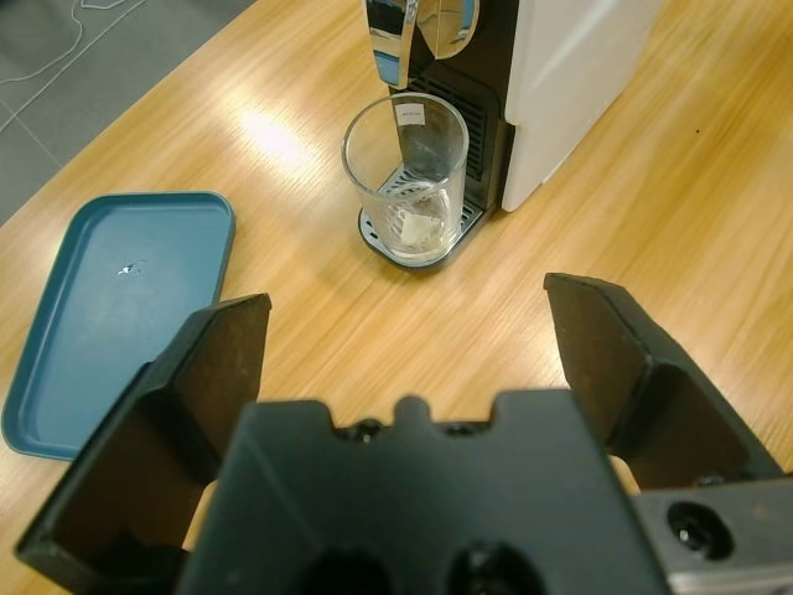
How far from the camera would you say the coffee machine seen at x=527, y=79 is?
Approximately 17.6 centimetres.
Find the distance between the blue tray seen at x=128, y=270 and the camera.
Approximately 33.4 centimetres.
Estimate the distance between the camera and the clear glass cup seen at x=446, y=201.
Approximately 21.8 centimetres.
